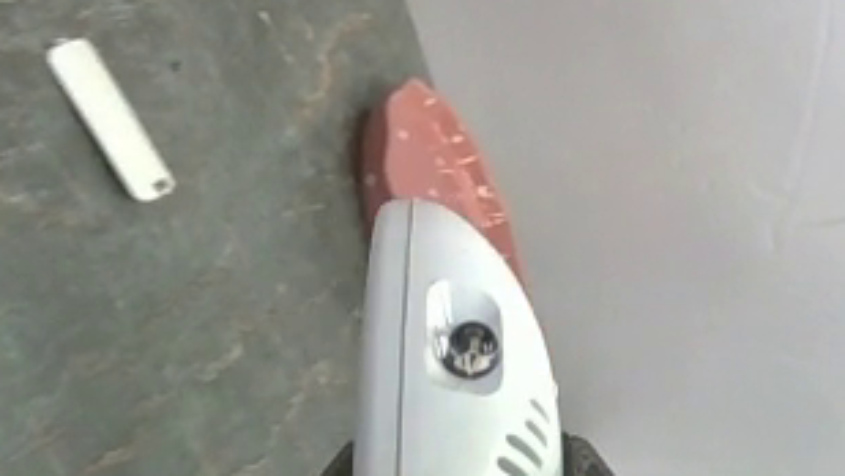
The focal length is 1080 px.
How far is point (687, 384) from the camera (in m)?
0.80
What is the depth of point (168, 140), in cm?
41.8
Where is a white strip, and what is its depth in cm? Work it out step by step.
Position in the image: (75, 64)
Edges: (61, 41), (157, 194)
Size in pixels = sqrt((157 - 61)^2 + (194 - 41)^2) = 181 px
Physical size: about 6.1 cm
Depth = focal length * physical size / size in pixels = 1080 * 6.1 / 181 = 36.4 cm
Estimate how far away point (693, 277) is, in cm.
77.9
